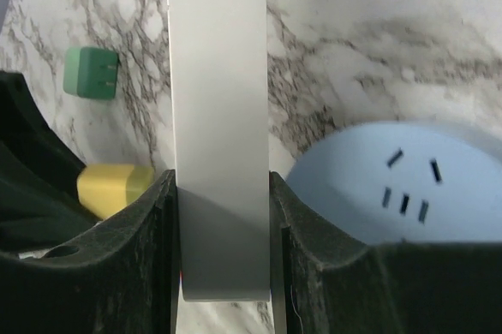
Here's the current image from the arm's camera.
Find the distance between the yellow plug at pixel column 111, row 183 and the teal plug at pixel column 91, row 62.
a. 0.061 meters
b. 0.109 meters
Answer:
b. 0.109 meters
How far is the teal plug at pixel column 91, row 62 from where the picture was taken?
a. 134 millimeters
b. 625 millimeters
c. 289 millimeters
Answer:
c. 289 millimeters
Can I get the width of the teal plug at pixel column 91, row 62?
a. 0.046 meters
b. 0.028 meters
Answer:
a. 0.046 meters
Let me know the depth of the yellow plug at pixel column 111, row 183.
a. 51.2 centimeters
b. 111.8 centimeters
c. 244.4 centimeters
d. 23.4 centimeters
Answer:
d. 23.4 centimeters
